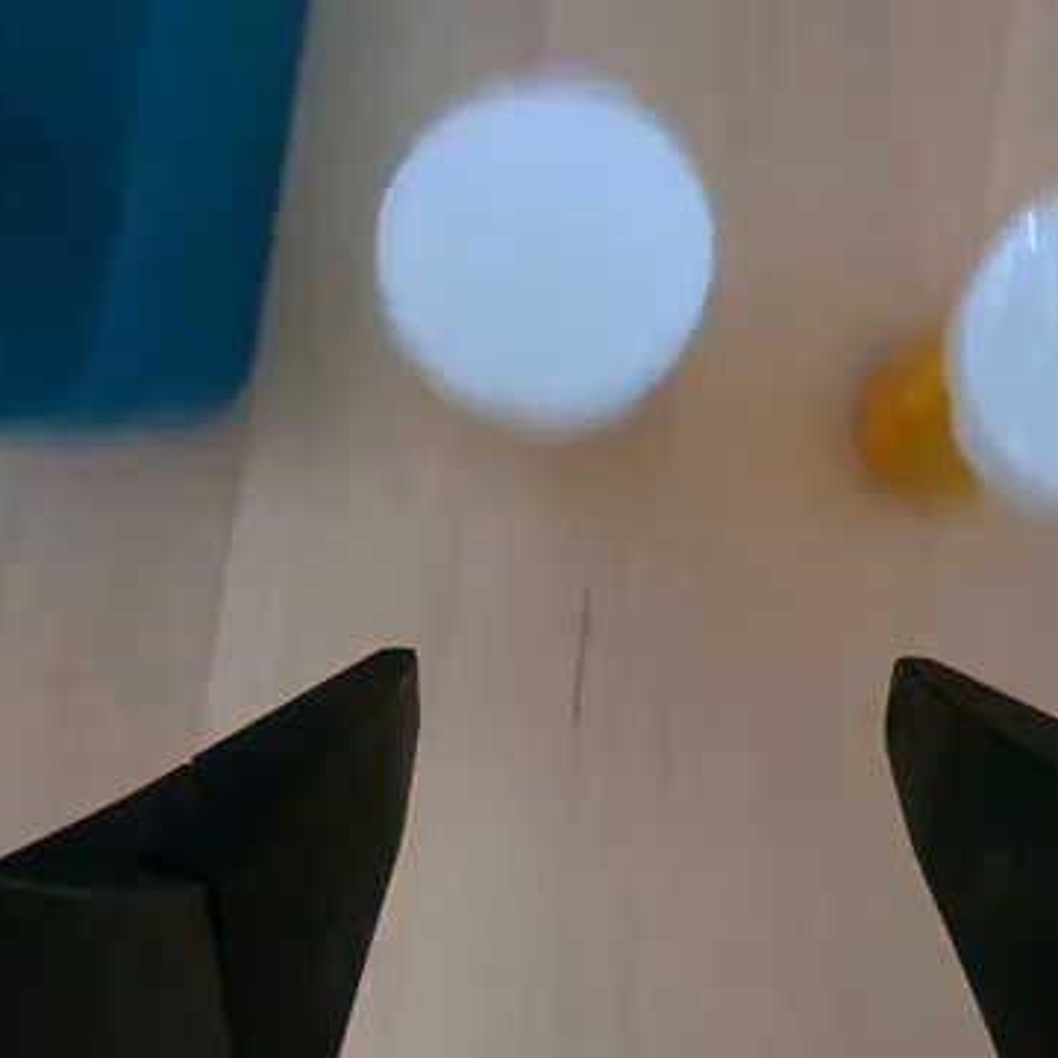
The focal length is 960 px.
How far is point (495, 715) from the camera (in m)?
0.19
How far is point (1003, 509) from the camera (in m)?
0.19
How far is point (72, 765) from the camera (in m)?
0.20
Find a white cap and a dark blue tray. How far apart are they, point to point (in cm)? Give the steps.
White cap: at (545, 216), depth ≈ 12.5 cm
Dark blue tray: at (36, 295), depth ≈ 19.4 cm
Gap across the image ≈ 10.6 cm
Depth gap = 19.4 − 12.5 = 6.9 cm
Distance = √(gap across the image² + depth gap²) = √(10.6² + 6.9²) = 12.6 cm
